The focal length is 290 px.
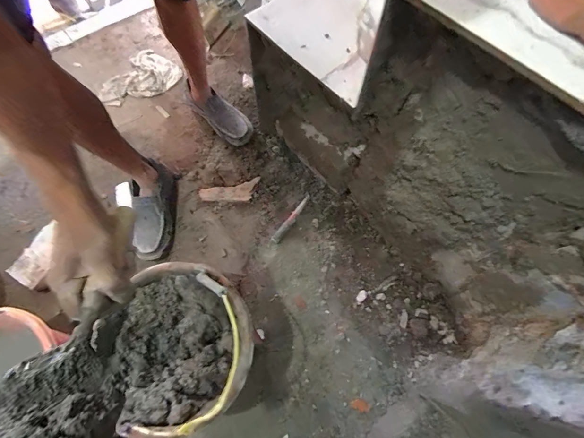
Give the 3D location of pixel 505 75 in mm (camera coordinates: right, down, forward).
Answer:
(220, -148, 296)

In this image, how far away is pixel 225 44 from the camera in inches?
39.69

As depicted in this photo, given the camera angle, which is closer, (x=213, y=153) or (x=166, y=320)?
(x=166, y=320)

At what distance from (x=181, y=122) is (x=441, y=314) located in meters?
0.90

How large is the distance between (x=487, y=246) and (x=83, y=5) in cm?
181.1

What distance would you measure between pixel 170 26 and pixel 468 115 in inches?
23.75

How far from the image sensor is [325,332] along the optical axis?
67.0 centimetres

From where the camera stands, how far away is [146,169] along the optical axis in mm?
707

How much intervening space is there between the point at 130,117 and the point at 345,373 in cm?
97.6

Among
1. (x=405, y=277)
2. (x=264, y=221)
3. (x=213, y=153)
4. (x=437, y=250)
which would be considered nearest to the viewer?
(x=437, y=250)

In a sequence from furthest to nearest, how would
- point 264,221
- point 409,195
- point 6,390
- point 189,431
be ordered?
point 264,221 → point 409,195 → point 189,431 → point 6,390

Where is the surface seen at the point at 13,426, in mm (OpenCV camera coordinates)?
(-215, 160, 221)

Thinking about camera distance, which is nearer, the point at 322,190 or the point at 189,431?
the point at 189,431

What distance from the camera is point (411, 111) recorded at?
1.413 ft

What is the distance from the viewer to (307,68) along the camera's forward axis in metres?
0.51

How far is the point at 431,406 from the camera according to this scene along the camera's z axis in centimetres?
55.7

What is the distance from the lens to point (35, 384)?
10.09 inches

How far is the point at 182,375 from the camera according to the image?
1.634ft

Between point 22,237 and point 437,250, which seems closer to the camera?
point 437,250

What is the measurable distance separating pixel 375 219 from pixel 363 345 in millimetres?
294

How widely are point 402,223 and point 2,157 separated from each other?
114.1 centimetres

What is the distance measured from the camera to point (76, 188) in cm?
30.7

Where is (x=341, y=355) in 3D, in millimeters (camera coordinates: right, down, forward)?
(111, 307, 649)
